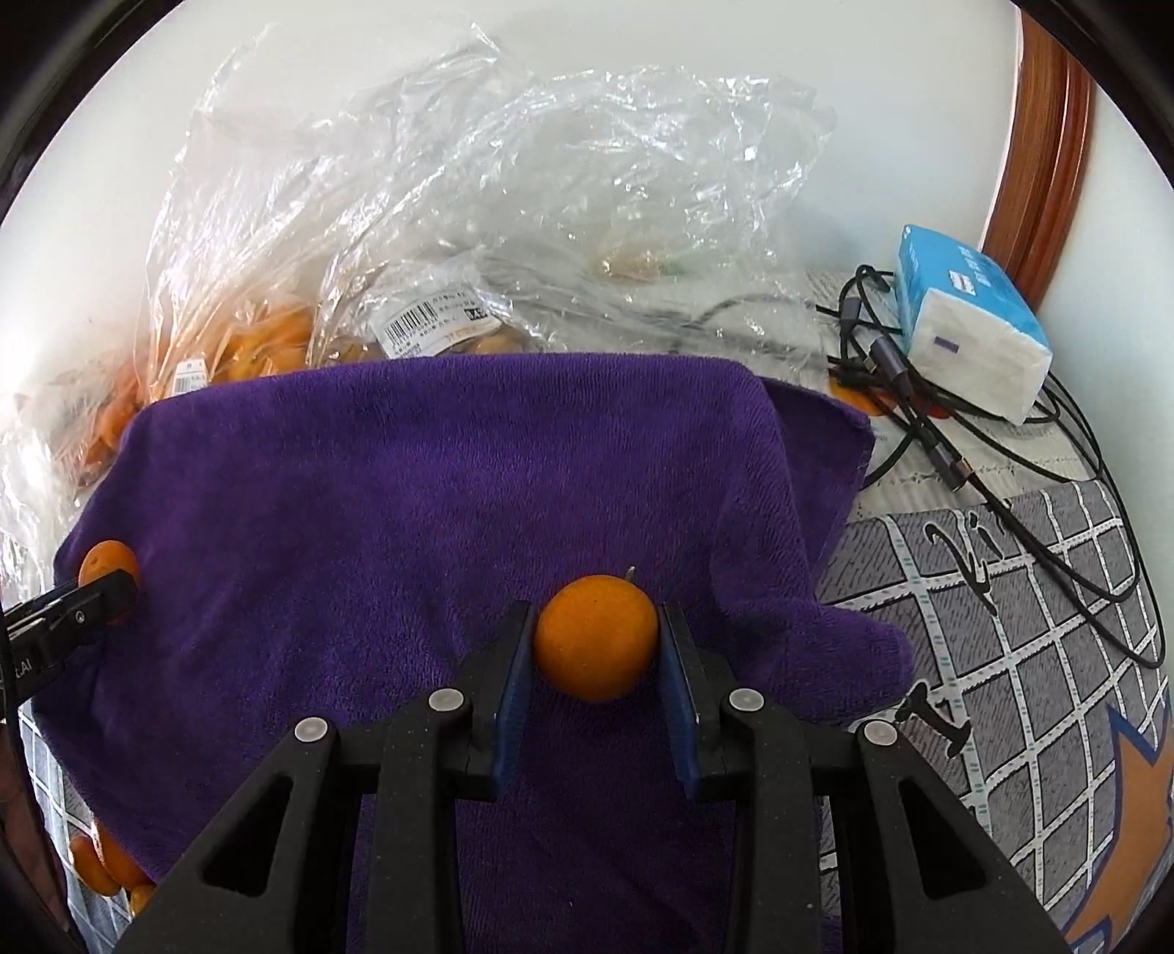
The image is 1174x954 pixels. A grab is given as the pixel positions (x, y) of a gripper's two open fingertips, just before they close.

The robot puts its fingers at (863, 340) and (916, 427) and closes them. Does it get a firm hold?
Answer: Yes

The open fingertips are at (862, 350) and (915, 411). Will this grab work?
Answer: Yes

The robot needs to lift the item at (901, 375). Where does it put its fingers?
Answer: [[850, 344], [926, 417]]

